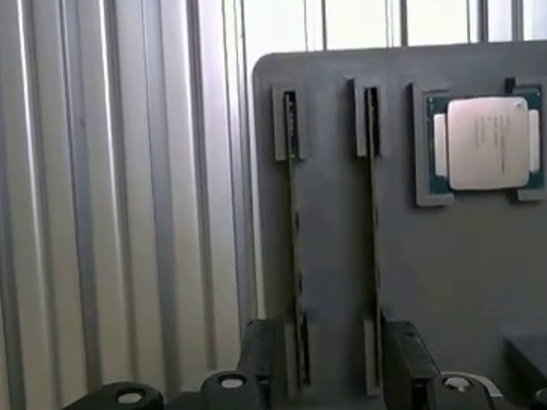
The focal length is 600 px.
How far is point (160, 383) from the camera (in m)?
0.298
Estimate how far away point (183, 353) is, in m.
0.297
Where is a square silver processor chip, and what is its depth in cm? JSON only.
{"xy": [488, 130], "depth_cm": 27.0}
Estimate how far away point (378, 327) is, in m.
0.274
